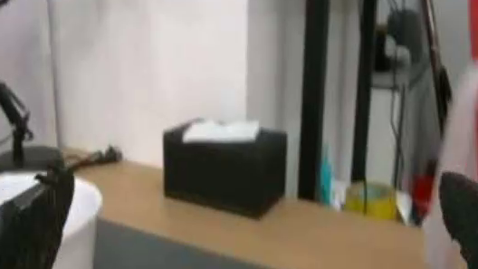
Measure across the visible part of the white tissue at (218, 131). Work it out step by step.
Physical size ~ 13.2 cm
Opposite edges: (185, 131), (258, 131)
Apparent size = 258 - 185 = 73 px
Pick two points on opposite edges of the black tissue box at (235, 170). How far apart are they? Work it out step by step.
Physical size ~ 22.7 cm
Opposite edges: (164, 165), (285, 175)
Apparent size = sqrt((285 - 164)**2 + (175 - 165)**2) = 121 px
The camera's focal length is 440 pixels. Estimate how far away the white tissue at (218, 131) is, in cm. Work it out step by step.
Depth = focal length * physical size / apparent size = 440 * 13.2 / 73 = 79.6 cm
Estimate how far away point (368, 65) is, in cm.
138.4
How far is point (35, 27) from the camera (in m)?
1.069
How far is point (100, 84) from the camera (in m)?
1.048
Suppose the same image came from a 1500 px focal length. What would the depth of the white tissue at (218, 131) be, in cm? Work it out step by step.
Depth = focal length * physical size / apparent size = 1500 * 13.2 / 73 = 271.2 cm
